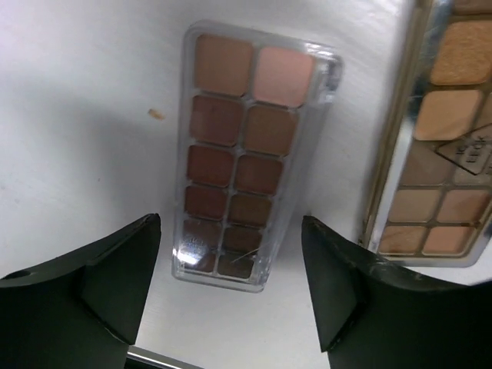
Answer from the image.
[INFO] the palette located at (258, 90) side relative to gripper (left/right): Right
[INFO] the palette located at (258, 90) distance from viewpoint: 11.1 cm
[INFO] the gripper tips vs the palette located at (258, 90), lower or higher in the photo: Lower
